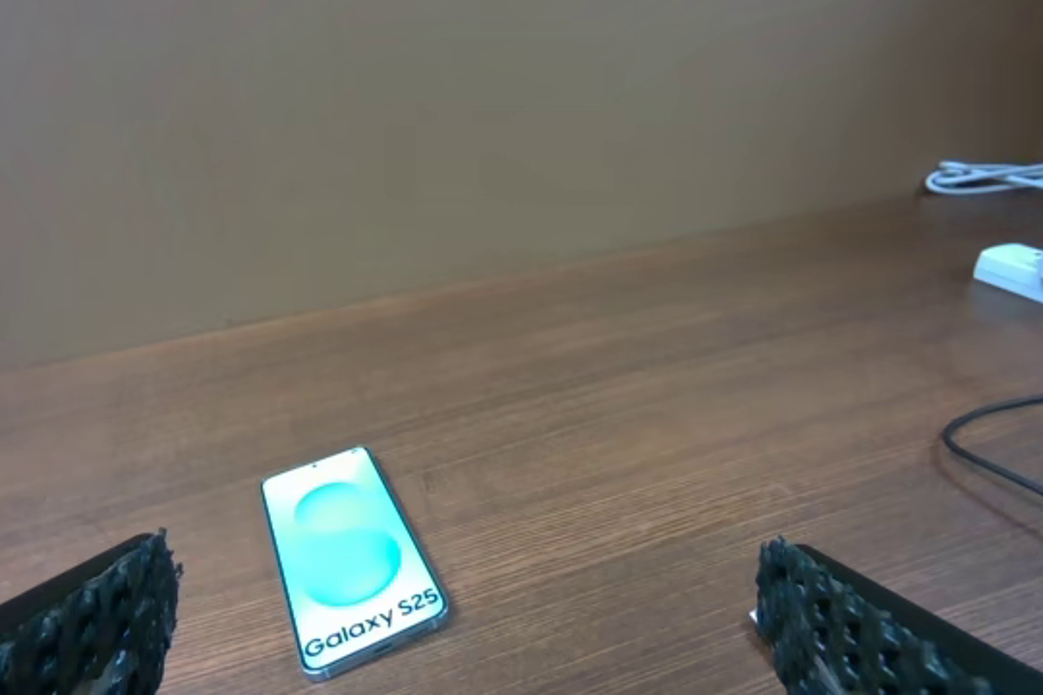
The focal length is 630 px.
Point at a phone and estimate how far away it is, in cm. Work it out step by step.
Position in the image: (366, 595)
Endpoints: (282, 585), (408, 528)
Size in the image = sqrt((408 - 282)^2 + (585 - 528)^2) = 138 px
Actual size: about 6.9 cm
Depth = focal length * actual size / size in the image = 630 * 6.9 / 138 = 31.5 cm
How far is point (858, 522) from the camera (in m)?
0.326
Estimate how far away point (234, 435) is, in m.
0.446
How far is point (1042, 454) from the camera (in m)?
0.359
